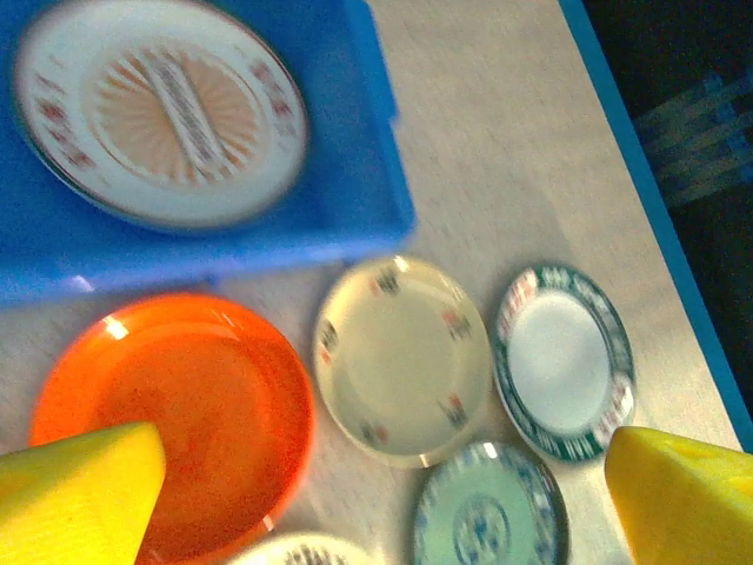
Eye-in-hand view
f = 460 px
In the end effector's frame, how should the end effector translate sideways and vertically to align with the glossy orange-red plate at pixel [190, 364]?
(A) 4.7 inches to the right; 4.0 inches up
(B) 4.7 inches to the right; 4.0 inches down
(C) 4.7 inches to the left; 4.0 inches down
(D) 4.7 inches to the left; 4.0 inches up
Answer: C
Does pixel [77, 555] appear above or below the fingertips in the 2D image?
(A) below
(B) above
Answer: A
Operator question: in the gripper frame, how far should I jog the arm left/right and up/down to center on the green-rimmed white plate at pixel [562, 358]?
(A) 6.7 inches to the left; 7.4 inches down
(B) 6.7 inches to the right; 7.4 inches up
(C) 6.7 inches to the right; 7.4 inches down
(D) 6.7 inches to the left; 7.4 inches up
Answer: C
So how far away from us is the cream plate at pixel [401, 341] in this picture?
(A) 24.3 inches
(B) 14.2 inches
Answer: B
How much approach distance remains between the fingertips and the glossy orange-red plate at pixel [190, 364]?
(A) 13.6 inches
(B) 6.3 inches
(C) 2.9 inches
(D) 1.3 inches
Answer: B
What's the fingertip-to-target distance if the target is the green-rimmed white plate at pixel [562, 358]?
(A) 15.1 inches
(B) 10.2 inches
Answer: A
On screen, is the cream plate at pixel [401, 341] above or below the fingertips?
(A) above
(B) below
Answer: A
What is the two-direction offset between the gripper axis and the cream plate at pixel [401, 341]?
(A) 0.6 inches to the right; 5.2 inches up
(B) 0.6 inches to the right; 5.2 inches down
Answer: B
